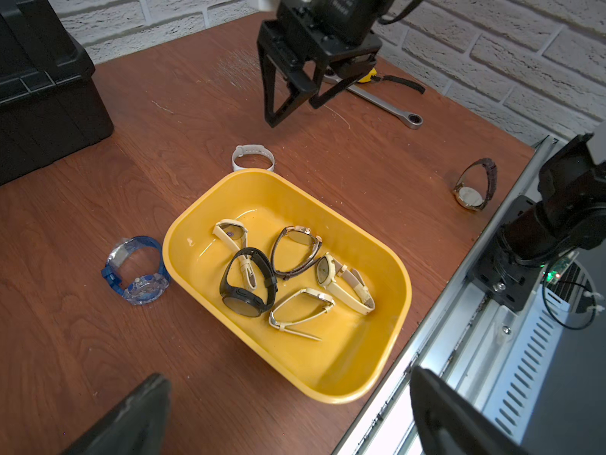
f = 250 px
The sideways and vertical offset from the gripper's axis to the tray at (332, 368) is 41 mm to the right and 155 mm down.
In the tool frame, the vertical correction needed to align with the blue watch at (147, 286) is 84 mm down.
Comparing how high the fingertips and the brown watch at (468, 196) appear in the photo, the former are lower.
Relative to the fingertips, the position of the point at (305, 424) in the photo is lower.
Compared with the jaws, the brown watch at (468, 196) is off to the right.
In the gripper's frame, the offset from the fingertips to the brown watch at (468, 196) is 279 mm to the right, 47 mm down and 321 mm forward.
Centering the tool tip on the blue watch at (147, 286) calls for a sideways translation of 156 mm to the left.
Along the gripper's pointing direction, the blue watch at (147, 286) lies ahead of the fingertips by 157 mm.
